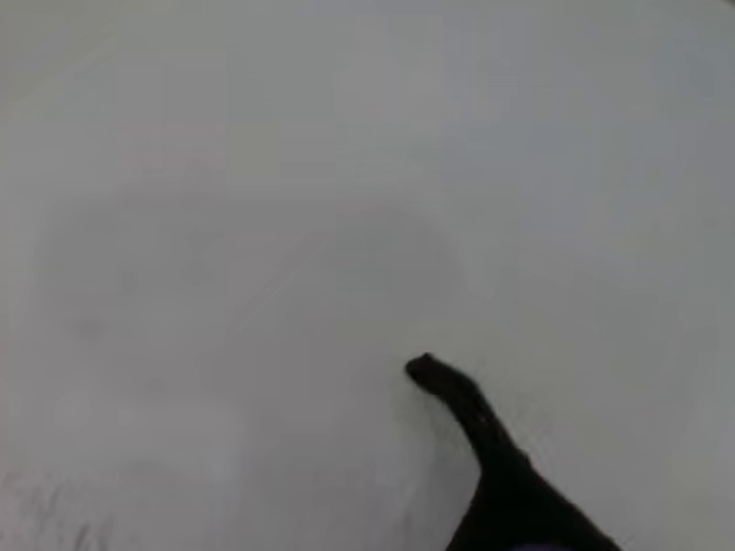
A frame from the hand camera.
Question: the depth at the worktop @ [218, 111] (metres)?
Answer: Depth: 0.314 metres.

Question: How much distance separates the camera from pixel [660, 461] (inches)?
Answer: Its depth is about 10.2 inches.

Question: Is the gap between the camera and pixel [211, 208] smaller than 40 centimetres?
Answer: yes

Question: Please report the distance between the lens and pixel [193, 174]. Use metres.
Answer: I'd estimate 0.300 metres.

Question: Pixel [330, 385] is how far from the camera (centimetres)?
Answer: Roughly 26.5 centimetres from the viewpoint.

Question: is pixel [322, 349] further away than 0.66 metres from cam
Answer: no

